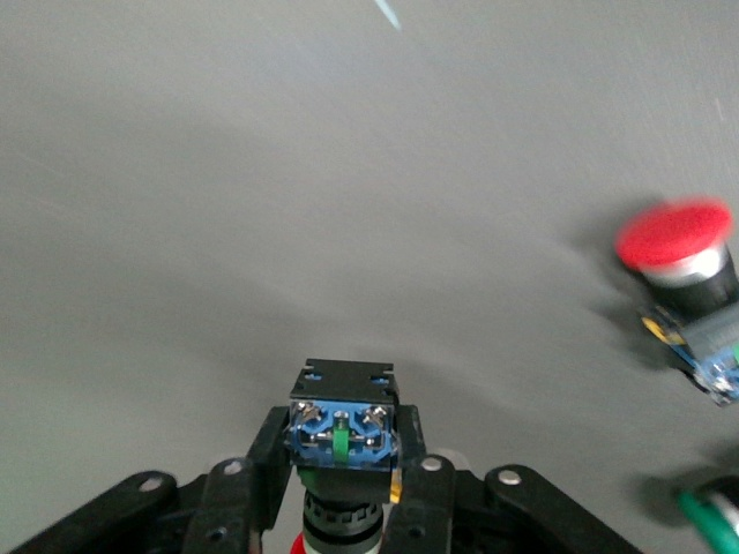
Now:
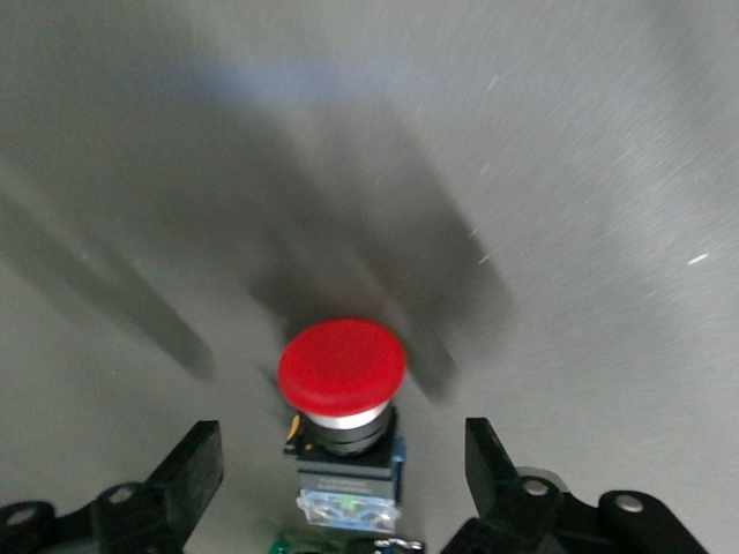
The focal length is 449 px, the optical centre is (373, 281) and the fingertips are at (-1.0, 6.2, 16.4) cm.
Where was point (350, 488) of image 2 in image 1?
[736, 333]
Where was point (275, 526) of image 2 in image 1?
[663, 481]
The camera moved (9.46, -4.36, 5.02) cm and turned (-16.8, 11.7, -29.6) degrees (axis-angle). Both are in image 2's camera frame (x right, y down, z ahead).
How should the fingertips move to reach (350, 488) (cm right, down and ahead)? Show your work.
In image 1: (736, 333)
Lens distortion: small
Corrected for the turn = (736, 333) rotated by (16.8, -11.7, 29.6) degrees = (568, 334)
Disparity in x = 568 - 350 = 218 px
Pixels from centre = 568 - 373 = 195 px
Depth = (focal length × move right - pixels from centre × move ahead) / disparity = (449 × 9.46 - 195 × 5.02) / 218 = (4247.54 - 978.9) / 218 = 3268.64 / 218 = 15.0 cm
Right of the camera = (x - centre x) × depth / focal length = (350 - 373) × 15.0 / 449 = -0.8 cm
Down from the camera = (y - centre y) × depth / focal length = (488 - 281) × 15.0 / 449 = 6.9 cm
Offset = (right, down, depth) - fingertips = (-0.8, 6.9, 15.0) - (-1.0, 6.2, 16.4) = (0.2, 0.7, -1.4) cm
Between the fingers? yes
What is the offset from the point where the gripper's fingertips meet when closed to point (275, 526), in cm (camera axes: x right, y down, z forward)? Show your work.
In image 1: (663, 481)
Lens distortion: small
Corrected for the turn = (663, 481) rotated by (16.8, -11.7, 29.6) degrees = (449, 406)
Disparity in x = 449 - 275 = 174 px
Pixels from centre = 449 - 373 = 76 px
Depth = (focal length × move right - pixels from centre × move ahead) / disparity = (449 × 9.46 - 76 × 5.02) / 174 = (4247.54 - 381.52) / 174 = 3866.02 / 174 = 22.2 cm
Right of the camera = (x - centre x) × depth / focal length = (275 - 373) × 22.2 / 449 = -4.8 cm
Down from the camera = (y - centre y) × depth / focal length = (526 - 281) × 22.2 / 449 = 12.1 cm
Offset = (right, down, depth) - fingertips = (-4.8, 12.1, 22.2) - (-1.0, 6.2, 16.4) = (-3.8, 5.9, 5.8) cm
Between the fingers? no
